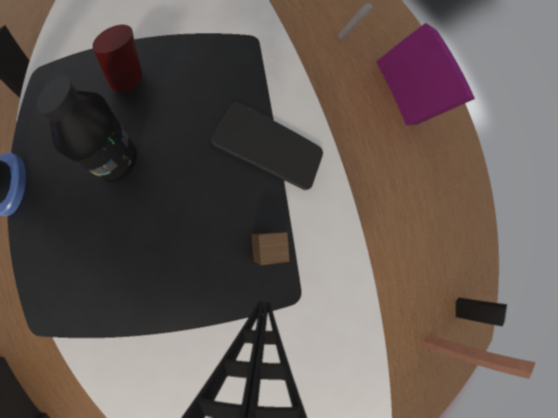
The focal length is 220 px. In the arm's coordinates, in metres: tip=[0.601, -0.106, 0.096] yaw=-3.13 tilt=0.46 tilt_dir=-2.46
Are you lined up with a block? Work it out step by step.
Block: at (270, 248)
Where the gripper would land: (231, 268)
Error right in the image ~ 0.038 m
Error up in the image ~ 0.028 m
Image right, in the arm's axes = (cos(yaw), sin(yaw)) = (cos(-3.13), sin(-3.13)) = (-1.000, -0.012)
Image up, in the arm's axes = (-sin(yaw), cos(yaw)) = (0.012, -1.000)
Move = error right * image right + error up * image up = 0.038 * (-1.000, -0.012) + 0.028 * (0.012, -1.000) = (-0.038, -0.028) m
Target = tip + move = (0.601, -0.106) + (-0.038, -0.028) = (0.563, -0.134) m
Length of the move = sqrt((-0.038)**2 + (-0.028)**2) = 0.047 m
Lined up (within 0.02 m)? 0.047 >= 0.02, so no
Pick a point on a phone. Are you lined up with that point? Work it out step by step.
Phone: at (268, 145)
Where the gripper would land: (231, 268)
Error right in the image ~ 0.040 m
Error up in the image ~ 0.156 m
Image right, in the arm's axes = (cos(yaw), sin(yaw)) = (cos(-3.13), sin(-3.13)) = (-1.000, -0.012)
Image up, in the arm's axes = (-sin(yaw), cos(yaw)) = (0.012, -1.000)
Move = error right * image right + error up * image up = 0.040 * (-1.000, -0.012) + 0.156 * (0.012, -1.000) = (-0.038, -0.156) m
Target = tip + move = (0.601, -0.106) + (-0.038, -0.156) = (0.563, -0.262) m
Length of the move = sqrt((-0.038)**2 + (-0.156)**2) = 0.161 m
Lined up (within 0.02 m)? 0.161 >= 0.02, so no
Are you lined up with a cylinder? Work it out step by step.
Cylinder: at (119, 57)
Where the gripper would land: (231, 268)
Error right in the image ~ -0.160 m
Error up in the image ~ 0.229 m
Image right, in the arm's axes = (cos(yaw), sin(yaw)) = (cos(-3.13), sin(-3.13)) = (-1.000, -0.012)
Image up, in the arm's axes = (-sin(yaw), cos(yaw)) = (0.012, -1.000)
Move = error right * image right + error up * image up = -0.160 * (-1.000, -0.012) + 0.229 * (0.012, -1.000) = (0.163, -0.227) m
Target = tip + move = (0.601, -0.106) + (0.163, -0.227) = (0.764, -0.333) m
Length of the move = sqrt(0.163**2 + (-0.227)**2) = 0.279 m
Lined up (within 0.02 m)? 0.279 >= 0.02, so no
